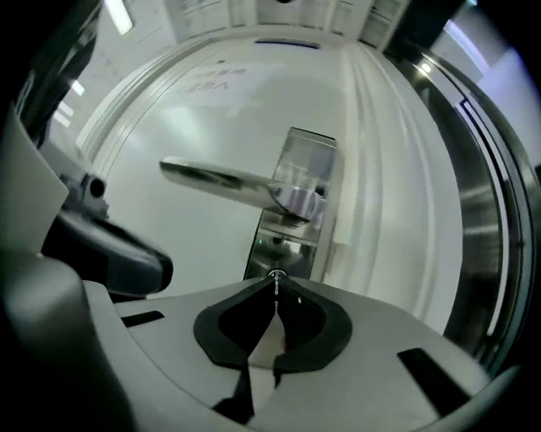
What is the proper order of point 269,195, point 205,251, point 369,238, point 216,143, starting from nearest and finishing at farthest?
point 269,195
point 369,238
point 205,251
point 216,143

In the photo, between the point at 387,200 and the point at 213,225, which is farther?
the point at 213,225

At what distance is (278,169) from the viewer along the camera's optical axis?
151 millimetres

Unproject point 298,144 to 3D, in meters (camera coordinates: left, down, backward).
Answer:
(-0.034, -0.093, -0.156)

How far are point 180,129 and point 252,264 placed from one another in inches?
10.25

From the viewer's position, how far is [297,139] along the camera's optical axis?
15.8cm

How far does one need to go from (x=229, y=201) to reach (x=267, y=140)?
10.0 centimetres

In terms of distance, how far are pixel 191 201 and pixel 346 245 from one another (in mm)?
186

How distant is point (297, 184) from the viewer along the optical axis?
0.473 feet

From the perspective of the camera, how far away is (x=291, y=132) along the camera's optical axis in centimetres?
16.3

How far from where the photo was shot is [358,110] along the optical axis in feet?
0.45

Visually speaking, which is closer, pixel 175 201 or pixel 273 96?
pixel 175 201

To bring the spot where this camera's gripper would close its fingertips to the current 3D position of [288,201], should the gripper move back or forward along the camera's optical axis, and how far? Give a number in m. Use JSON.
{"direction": "back", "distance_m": 0.029}

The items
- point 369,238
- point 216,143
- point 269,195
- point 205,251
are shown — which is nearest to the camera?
point 269,195

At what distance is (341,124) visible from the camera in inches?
6.62

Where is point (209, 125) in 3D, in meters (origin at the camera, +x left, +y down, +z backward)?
(0.107, -0.150, -0.175)

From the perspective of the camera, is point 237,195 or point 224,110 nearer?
point 237,195

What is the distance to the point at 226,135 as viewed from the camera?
6.65 inches

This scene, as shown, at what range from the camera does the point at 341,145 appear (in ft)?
0.52

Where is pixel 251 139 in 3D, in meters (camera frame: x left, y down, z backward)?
(0.031, -0.107, -0.166)

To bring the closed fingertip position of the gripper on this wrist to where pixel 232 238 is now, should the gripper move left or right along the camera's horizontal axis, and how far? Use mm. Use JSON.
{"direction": "left", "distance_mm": 40}

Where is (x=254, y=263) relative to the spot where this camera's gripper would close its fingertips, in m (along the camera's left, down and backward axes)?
(0.011, -0.004, -0.014)

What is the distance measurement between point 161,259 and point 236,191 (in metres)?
0.07

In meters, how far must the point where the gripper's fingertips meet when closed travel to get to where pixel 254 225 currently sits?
0.06

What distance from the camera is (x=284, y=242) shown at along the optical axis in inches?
4.86

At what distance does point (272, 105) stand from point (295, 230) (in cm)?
21.4

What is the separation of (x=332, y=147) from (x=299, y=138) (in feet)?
0.15
